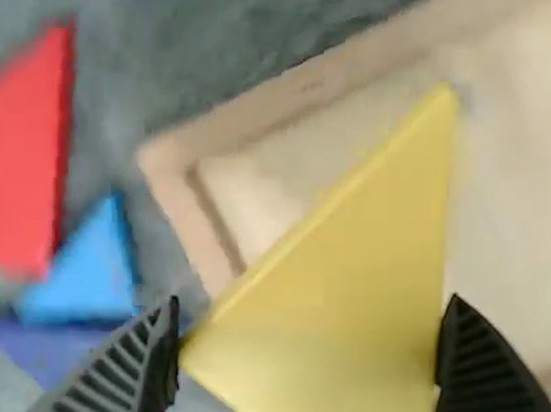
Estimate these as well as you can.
Could you estimate how far the square wooden tray at (167, 167) is from the camera? A rough figure will do.

roughly 0.16 meters

Tell me the distance from the viewpoint to the surface at (60, 127). A rough figure will do.

roughly 0.16 meters

Quick sanity check: the surface at (246, 103) more than 0.3 meters out from the camera?

nope

What's the distance from my viewpoint to the surface at (467, 272)? A rough figure will do.

roughly 0.18 meters

Let me know the depth of the surface at (264, 316). A rough figure will do.

roughly 0.11 meters

